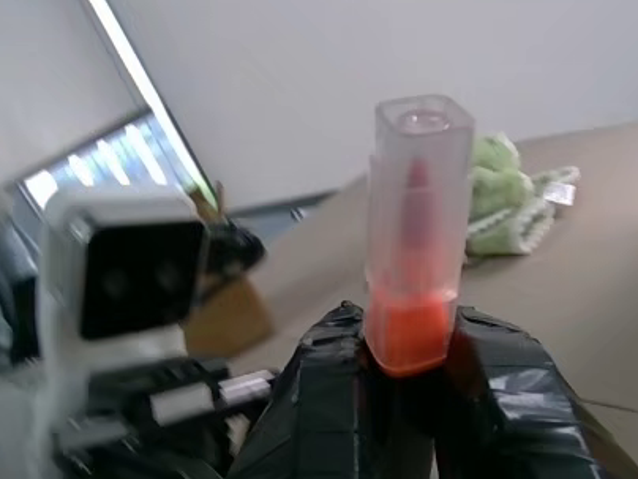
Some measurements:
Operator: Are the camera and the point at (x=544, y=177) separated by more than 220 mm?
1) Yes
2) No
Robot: 1)
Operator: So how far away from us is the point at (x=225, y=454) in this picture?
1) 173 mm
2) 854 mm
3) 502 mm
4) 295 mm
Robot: 1)
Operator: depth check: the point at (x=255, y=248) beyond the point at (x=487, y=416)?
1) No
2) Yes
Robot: 2)
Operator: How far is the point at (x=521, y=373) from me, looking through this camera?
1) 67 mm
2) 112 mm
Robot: 1)
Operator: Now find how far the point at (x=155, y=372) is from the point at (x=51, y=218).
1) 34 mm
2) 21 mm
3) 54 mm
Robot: 3)
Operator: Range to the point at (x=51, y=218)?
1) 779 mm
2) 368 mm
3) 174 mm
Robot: 3)
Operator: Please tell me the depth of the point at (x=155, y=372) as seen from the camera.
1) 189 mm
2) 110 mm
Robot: 1)
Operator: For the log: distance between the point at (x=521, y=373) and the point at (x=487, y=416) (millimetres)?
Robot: 8 mm
